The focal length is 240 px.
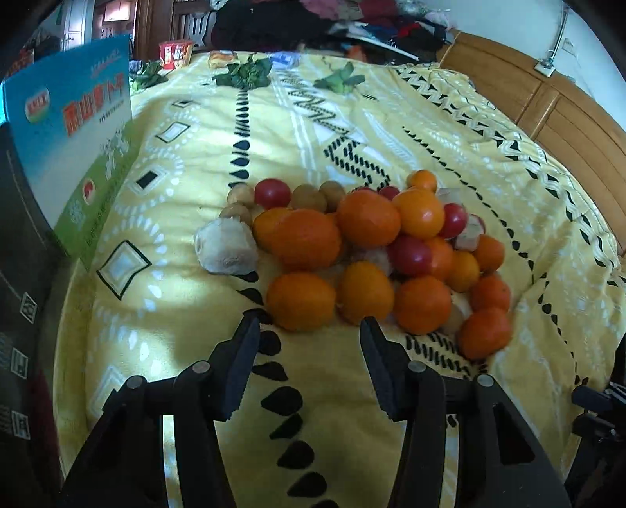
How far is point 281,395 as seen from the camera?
102 mm

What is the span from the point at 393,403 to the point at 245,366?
2.41 inches

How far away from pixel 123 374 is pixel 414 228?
7.72 inches

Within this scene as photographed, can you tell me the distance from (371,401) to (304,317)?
2.37 inches

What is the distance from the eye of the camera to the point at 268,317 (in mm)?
130

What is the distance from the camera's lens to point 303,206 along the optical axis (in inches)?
6.76

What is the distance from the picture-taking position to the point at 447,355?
0.468ft

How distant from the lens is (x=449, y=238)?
0.184 m

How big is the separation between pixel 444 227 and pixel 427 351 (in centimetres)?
9.2

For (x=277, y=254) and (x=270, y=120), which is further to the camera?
(x=270, y=120)

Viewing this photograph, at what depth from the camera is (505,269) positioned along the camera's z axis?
0.683ft

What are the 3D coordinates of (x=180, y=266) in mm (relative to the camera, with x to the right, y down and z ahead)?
(-83, 4, 135)

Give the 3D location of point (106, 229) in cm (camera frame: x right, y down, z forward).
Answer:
(-16.4, -2.4, 13.8)

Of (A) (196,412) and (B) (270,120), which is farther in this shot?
(B) (270,120)

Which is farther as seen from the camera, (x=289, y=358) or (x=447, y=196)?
(x=447, y=196)

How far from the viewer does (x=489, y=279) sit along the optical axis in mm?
168

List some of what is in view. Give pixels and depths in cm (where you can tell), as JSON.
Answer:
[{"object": "yellow patterned bedspread", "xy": [274, 129], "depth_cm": 26.8}, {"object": "red snack cup", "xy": [176, 52]}, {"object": "black box", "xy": [19, 273]}]

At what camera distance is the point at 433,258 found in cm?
16.1
